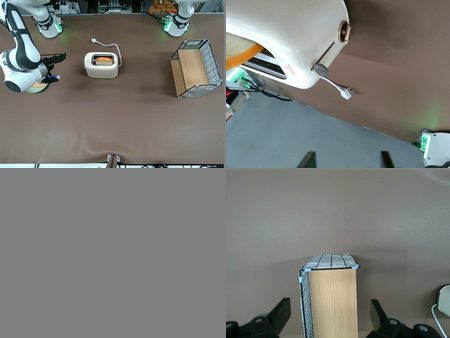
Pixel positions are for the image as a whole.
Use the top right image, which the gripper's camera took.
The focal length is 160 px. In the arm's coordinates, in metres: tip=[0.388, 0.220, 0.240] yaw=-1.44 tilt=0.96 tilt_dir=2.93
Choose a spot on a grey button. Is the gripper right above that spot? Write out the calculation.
Grey button: at (321, 69)
Spot straight below the gripper: (413, 21)
Gap right in the picture ≈ -0.098 m
Gap up in the picture ≈ -0.020 m
Picture right, in the arm's axes = (cos(yaw), sin(yaw)) = (cos(-1.44), sin(-1.44)) = (0.130, -0.991)
Picture up, in the arm's axes = (-sin(yaw), cos(yaw)) = (0.991, 0.130)
Move = gap right · picture right + gap up · picture up = -0.098 · (0.130, -0.991) + (-0.020) · (0.991, 0.130) = (-0.033, 0.095) m
Goal = tip + move = (0.388, 0.220) + (-0.033, 0.095) = (0.355, 0.315) m
Distance to move = √((-0.033)² + 0.095²) = 0.101 m
Lined up (within 0.02 m)? 0.101 ≥ 0.02, so no
